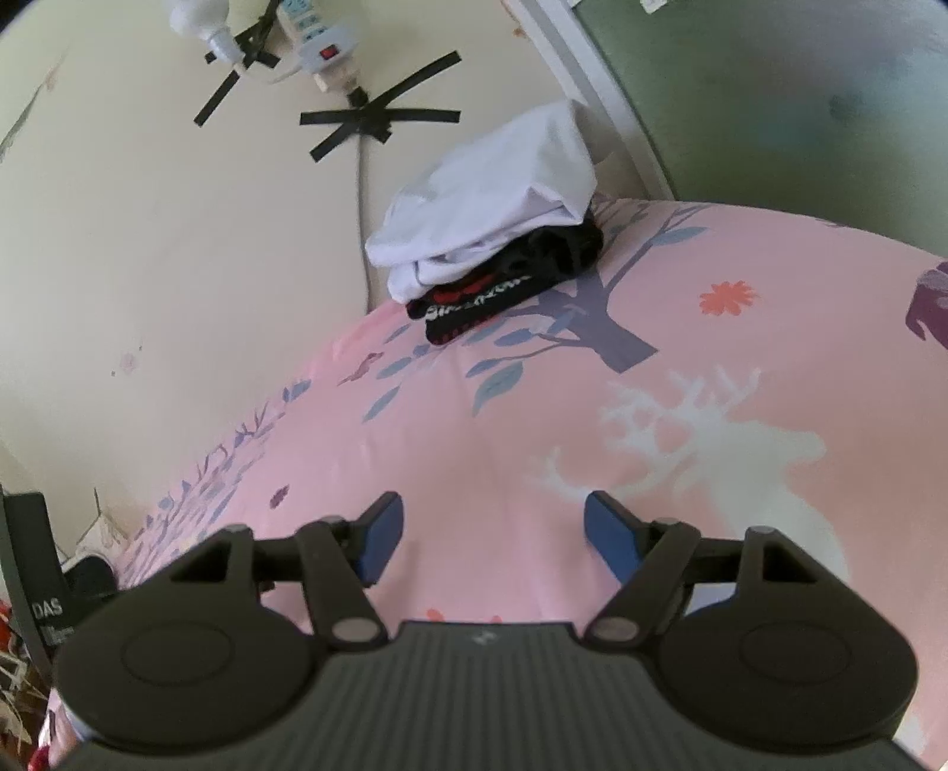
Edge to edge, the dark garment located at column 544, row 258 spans 4 cm.
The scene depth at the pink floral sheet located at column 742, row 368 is 17 cm.
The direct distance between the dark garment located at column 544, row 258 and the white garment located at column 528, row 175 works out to 6 cm.
